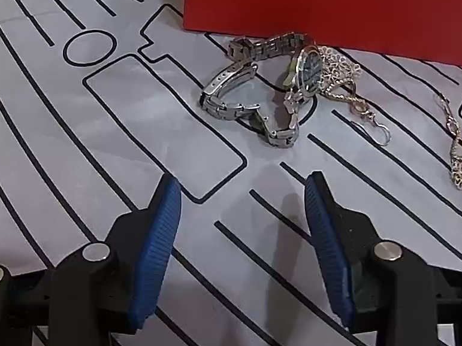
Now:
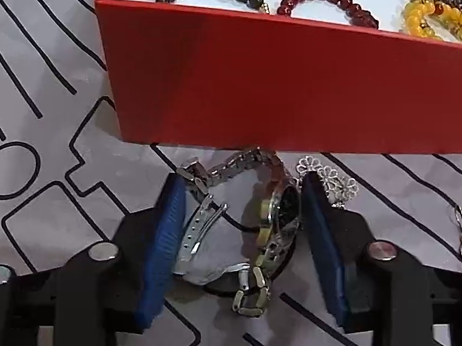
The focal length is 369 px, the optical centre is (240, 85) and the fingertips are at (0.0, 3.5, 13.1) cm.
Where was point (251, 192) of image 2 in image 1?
[285, 68]
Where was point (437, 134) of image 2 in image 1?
[424, 44]
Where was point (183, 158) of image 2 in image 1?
[230, 41]
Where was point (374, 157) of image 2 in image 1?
[374, 54]
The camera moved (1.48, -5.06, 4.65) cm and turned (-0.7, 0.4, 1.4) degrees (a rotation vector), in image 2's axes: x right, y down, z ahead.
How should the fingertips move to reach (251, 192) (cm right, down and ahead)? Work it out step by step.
Same point in image 1: (285, 68)
Lens distortion: small
Without the rotation = (285, 68) rotated by (0.7, -0.4, -1.4) degrees = (282, 62)
Disparity in y = 62 - 192 = -130 px
Pixels from centre = 62 - 85 = -23 px
Depth = (focal length * move down - pixels from centre * move ahead) / disparity = (369 * (-5.06) - (-23) * 4.65) / (-130) = (-1867.14 - (-106.95)) / (-130) = -1760.19 / (-130) = 13.5 cm
Right of the camera = (x - centre x) * depth / focal length = (251 - 240) * 13.5 / 369 = 0.4 cm
Down from the camera = (y - centre y) * depth / focal length = (192 - 85) * 13.5 / 369 = 3.9 cm
From the fingertips = (right, down, depth) - fingertips = (0.4, 3.9, 13.5) - (0.0, 3.5, 13.1) = (0.4, 0.4, 0.4) cm
Would closing now pinch that exact spot? yes
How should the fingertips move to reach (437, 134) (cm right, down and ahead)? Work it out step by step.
Same point in image 1: (424, 44)
Lens distortion: too large to triangulate
Depth ~ 13.6 cm
Right of the camera ~ 8.2 cm
Down from the camera ~ 2.1 cm
From the fingertips = (right, down, depth) - fingertips = (8.2, 2.1, 13.6) - (0.0, 3.5, 13.1) = (8.2, -1.4, 0.5) cm
Would closing now pinch that exact spot? no
